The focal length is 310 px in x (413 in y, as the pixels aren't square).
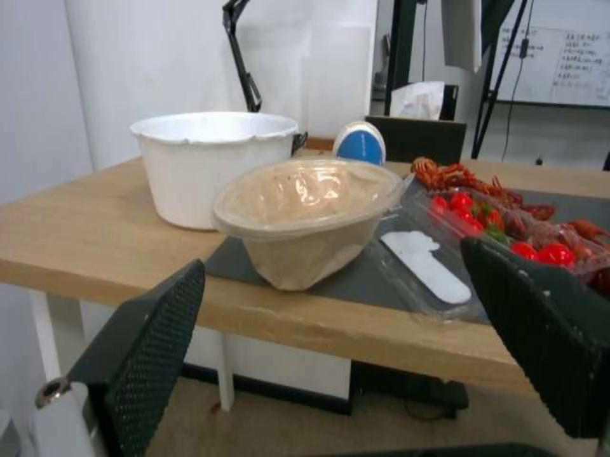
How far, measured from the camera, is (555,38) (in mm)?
2143

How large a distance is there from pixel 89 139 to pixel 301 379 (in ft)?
3.169

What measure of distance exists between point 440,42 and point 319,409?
2284 millimetres

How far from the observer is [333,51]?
0.765 metres

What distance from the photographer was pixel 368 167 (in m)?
0.376

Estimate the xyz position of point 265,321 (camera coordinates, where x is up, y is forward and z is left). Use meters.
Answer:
(-0.058, 0.264, 0.033)

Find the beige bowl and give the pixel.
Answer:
[309,216]

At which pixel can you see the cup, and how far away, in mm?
(360, 143), 474 mm

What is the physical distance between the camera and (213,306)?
0.896ft

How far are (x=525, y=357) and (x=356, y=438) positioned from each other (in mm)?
1108

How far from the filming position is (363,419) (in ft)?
3.692

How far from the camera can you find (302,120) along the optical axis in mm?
860

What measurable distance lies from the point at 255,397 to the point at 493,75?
2361 mm

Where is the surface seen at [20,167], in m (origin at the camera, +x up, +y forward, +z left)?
(0.126, 0.807, 0.749)

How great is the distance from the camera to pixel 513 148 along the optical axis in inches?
101.04

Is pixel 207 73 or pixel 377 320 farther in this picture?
pixel 207 73

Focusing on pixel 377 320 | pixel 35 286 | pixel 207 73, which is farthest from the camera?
pixel 207 73

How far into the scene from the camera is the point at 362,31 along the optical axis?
73.8cm
